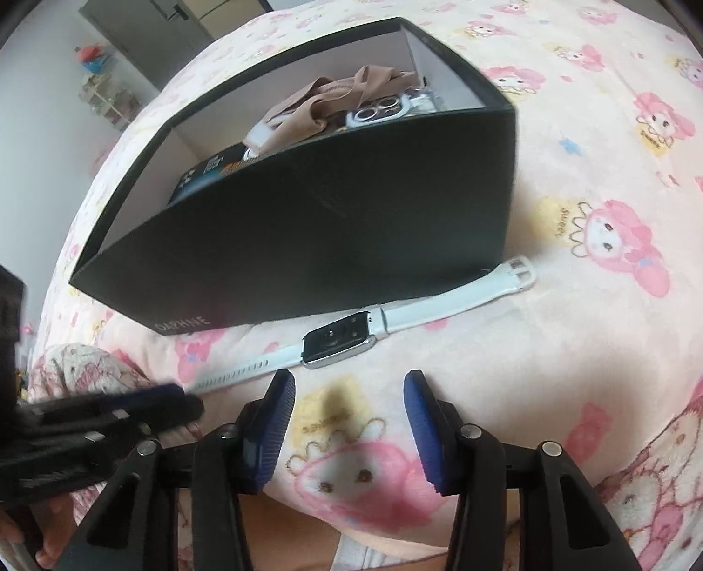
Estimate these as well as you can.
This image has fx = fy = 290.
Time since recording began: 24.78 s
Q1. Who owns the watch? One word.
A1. Unknown

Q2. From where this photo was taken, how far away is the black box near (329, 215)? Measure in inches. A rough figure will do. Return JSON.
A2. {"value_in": 4}

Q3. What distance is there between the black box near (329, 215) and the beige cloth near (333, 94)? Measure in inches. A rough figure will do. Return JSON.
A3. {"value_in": 6}

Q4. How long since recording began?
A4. It has been 24.78 s since recording began.

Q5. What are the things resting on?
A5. They are resting on a sheet printed with pink cartoon characters.

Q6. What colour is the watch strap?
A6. The watch strap is white.

